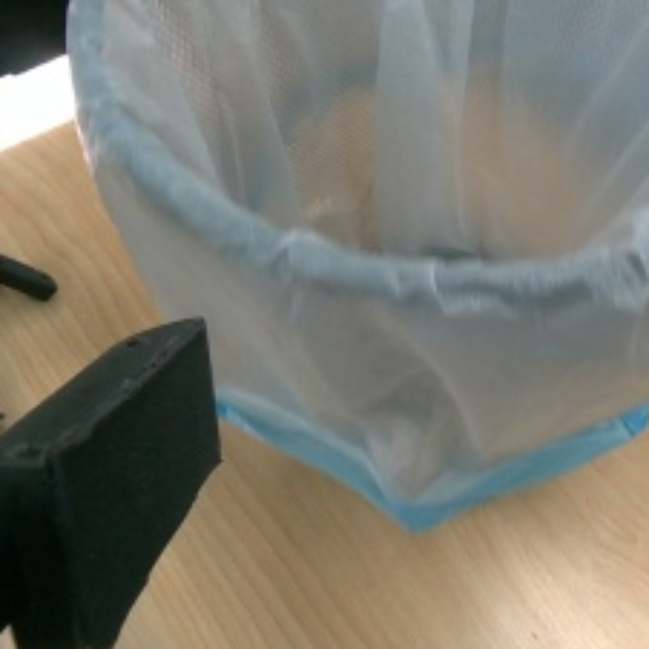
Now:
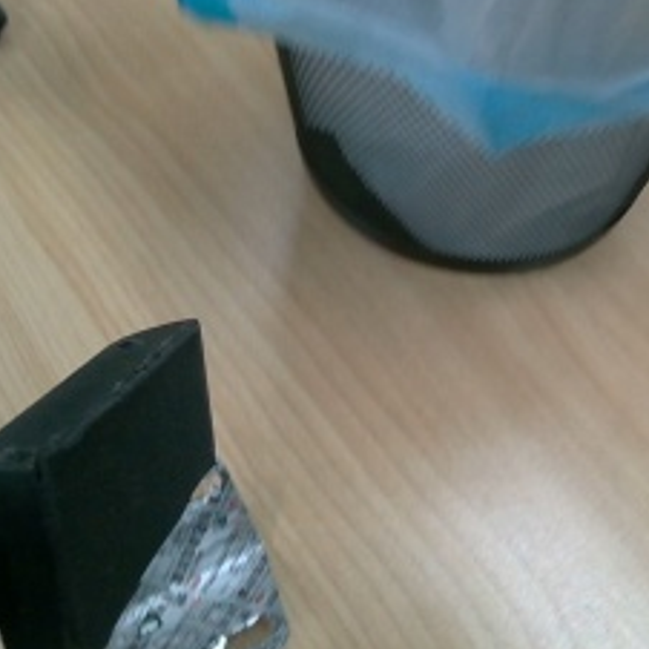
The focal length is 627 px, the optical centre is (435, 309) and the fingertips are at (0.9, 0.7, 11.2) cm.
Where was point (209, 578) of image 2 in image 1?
out of view
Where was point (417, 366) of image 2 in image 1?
[383, 593]
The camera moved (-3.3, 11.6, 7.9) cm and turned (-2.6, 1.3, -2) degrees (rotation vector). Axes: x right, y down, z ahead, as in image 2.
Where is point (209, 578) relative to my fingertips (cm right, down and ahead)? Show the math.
Match in image 1: out of view, so can't triangulate
Estimated depth ≈ 22.0 cm
Right of the camera = (x - centre x) · depth / focal length = (209 - 435) · 22.0 / 627 = -7.9 cm
Down from the camera = (y - centre y) · depth / focal length = (578 - 309) · 22.0 / 627 = 9.4 cm
Offset = (right, down, depth) - fingertips = (-7.9, 9.4, 22.0) - (0.9, 0.7, 11.2) = (-8.8, 8.7, 10.8) cm
Between the fingers? no
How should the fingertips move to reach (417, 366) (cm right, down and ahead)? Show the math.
Match in image 1: (383, 593)
Lens distortion: small
Without the rotation = (383, 593) rotated by (2.6, -1.3, 2) degrees = (361, 558)
Disparity in y = 558 - 366 = 192 px
Pixels from centre = 558 - 309 = 249 px
Depth = (focal length · move down - pixels from centre · move ahead) / disparity = (627 · 11.6 - 249 · 7.9) / 192 = (7273.2 - 1967.1) / 192 = 5306.1 / 192 = 27.6 cm
Right of the camera = (x - centre x) · depth / focal length = (417 - 435) · 27.6 / 627 = -0.8 cm
Down from the camera = (y - centre y) · depth / focal length = (366 - 309) · 27.6 / 627 = 2.5 cm
Offset = (right, down, depth) - fingertips = (-0.8, 2.5, 27.6) - (0.9, 0.7, 11.2) = (-1.7, 1.8, 16.4) cm
Between the fingers? no
